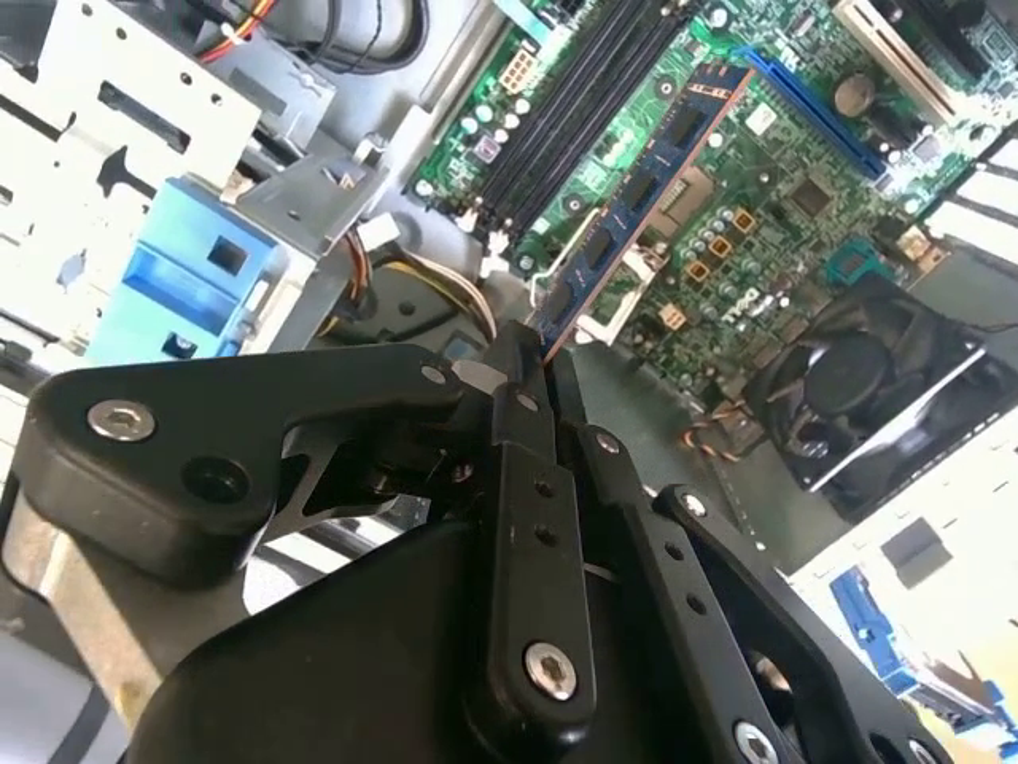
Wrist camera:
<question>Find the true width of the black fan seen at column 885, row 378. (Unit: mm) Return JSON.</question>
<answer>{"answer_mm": 92}</answer>
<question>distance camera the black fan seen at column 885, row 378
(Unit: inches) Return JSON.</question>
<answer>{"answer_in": 11.0}</answer>
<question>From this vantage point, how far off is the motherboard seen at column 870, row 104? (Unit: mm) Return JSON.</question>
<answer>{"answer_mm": 328}</answer>
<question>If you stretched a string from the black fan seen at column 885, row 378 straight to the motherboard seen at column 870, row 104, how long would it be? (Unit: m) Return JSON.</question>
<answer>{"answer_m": 0.154}</answer>
